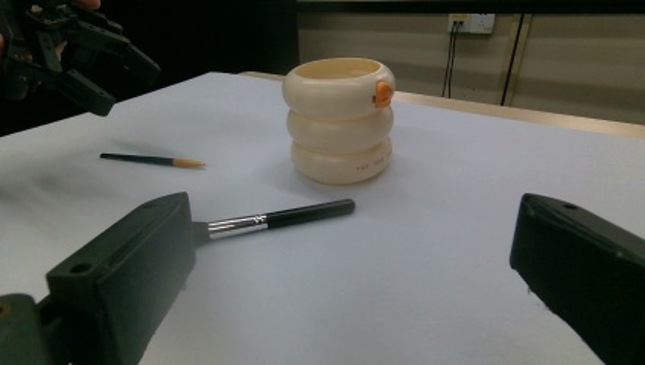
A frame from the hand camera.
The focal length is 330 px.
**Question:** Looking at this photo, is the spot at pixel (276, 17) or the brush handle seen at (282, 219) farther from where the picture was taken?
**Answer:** The spot at pixel (276, 17)

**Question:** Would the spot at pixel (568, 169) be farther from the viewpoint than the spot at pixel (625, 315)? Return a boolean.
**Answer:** True

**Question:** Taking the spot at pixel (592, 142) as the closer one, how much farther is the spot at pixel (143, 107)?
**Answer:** 19.9 cm

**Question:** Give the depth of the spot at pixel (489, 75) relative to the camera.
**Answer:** 141.5 cm

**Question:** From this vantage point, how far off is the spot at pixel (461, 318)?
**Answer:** 19.3 cm

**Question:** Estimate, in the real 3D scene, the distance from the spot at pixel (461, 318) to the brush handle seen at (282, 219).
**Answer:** 14.6 cm

